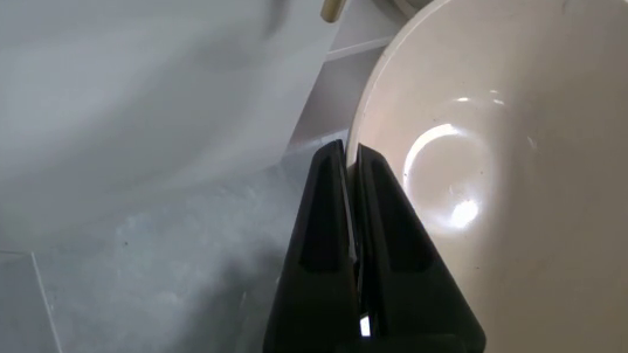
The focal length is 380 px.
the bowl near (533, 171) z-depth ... 0.172 m
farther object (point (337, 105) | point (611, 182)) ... point (337, 105)
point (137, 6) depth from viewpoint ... 0.201 m
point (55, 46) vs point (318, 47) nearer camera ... point (55, 46)
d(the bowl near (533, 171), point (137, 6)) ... 0.214 m
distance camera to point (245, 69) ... 0.310 m
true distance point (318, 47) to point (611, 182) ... 0.236 m
